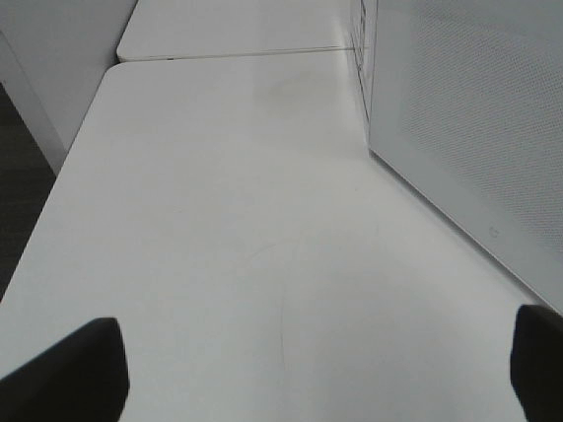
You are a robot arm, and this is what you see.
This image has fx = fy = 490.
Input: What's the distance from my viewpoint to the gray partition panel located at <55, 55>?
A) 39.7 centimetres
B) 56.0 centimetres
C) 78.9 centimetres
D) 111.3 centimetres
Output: B
